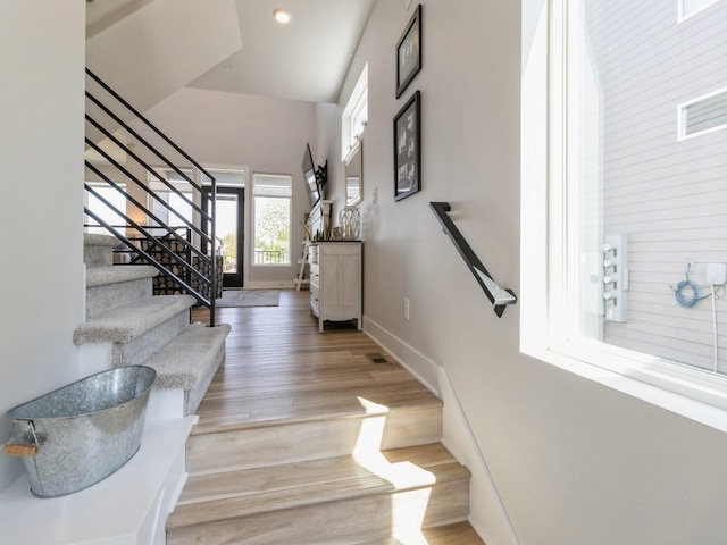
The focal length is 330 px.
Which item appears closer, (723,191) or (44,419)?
(723,191)

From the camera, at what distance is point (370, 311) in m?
2.97

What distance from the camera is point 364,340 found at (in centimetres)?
279

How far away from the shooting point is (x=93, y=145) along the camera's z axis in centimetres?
199

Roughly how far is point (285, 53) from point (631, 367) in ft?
12.8

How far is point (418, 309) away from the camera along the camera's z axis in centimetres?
196

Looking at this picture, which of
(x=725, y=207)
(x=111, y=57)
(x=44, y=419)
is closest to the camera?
(x=725, y=207)

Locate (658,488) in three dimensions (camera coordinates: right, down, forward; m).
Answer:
(0.62, 0.45, 0.70)

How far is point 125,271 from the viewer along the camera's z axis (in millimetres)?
1740

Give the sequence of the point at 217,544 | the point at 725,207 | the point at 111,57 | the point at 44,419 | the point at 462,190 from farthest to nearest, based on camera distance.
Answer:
the point at 111,57
the point at 462,190
the point at 217,544
the point at 44,419
the point at 725,207

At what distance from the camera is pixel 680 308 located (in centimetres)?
75

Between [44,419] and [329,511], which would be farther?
[329,511]

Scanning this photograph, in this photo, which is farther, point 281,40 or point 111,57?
point 281,40

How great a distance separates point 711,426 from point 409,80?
81.3 inches

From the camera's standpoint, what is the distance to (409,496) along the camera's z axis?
1.26 meters

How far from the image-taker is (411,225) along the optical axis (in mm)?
2072

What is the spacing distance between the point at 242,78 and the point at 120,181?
4.57 meters

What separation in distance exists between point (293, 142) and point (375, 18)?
496cm

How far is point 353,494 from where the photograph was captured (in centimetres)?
121

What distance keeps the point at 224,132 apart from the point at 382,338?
6383 mm

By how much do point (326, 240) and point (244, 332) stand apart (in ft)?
3.97

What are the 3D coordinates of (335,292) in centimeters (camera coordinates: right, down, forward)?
(-26, 19, 313)

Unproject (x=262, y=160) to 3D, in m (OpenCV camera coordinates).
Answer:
(-2.18, -2.42, 7.18)
